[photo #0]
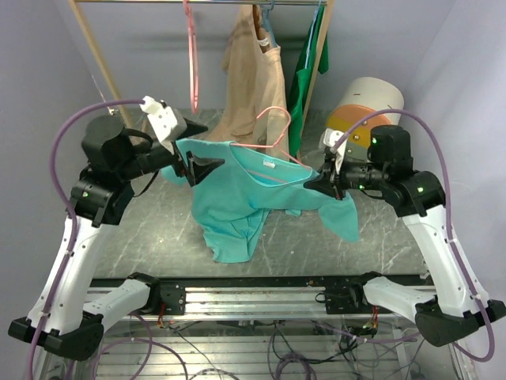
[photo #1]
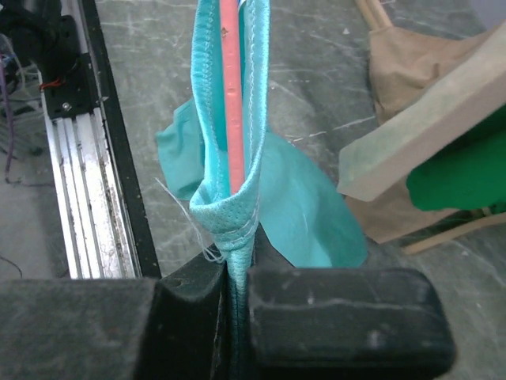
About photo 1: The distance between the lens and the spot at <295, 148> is 49.3 cm.
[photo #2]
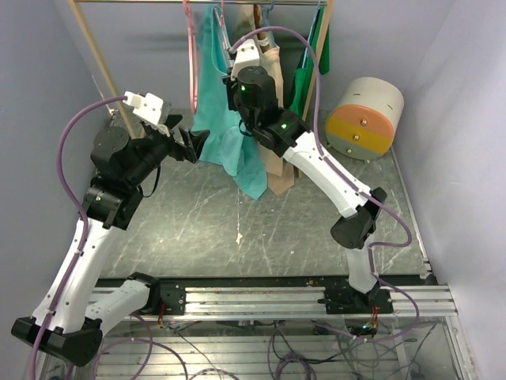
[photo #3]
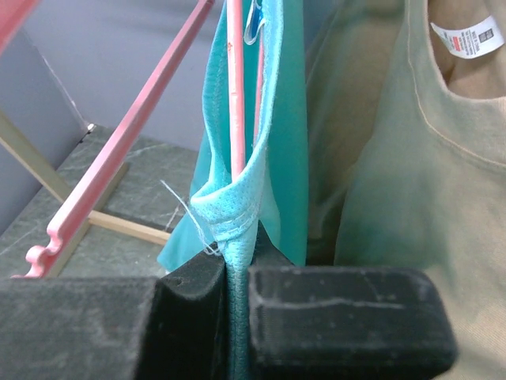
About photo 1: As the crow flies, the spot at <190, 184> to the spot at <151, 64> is 24.3 cm.
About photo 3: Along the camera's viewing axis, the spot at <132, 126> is 19.7 cm out.
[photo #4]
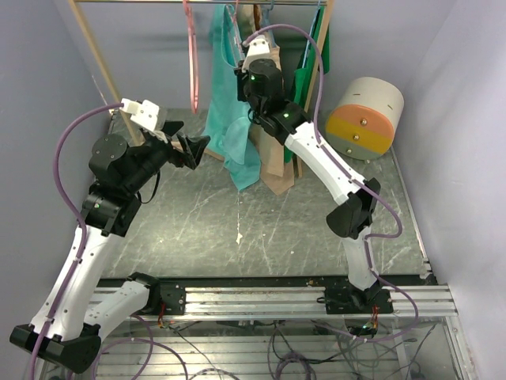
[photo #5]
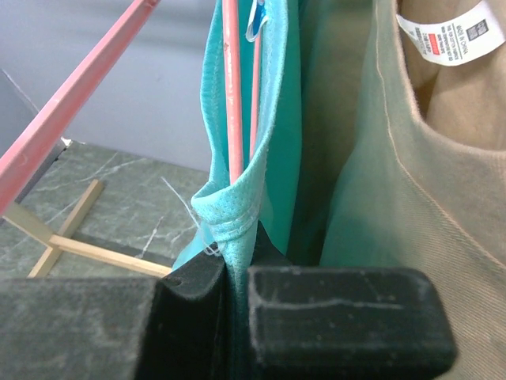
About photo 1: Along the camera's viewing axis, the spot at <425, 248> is 45.8 cm out.
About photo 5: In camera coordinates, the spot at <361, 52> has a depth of 23.2 cm.
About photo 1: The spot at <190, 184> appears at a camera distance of 47.2 cm.
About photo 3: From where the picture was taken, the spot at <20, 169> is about 61.2 cm away.
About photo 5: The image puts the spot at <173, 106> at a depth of 51.2 cm.
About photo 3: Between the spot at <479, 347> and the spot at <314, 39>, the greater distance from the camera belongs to the spot at <314, 39>.
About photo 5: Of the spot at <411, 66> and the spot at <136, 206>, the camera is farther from the spot at <136, 206>.
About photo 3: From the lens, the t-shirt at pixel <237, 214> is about 8.8 cm away.
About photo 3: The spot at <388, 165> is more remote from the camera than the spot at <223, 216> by 15.3 cm.
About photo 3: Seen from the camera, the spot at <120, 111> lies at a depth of 67.1 cm.
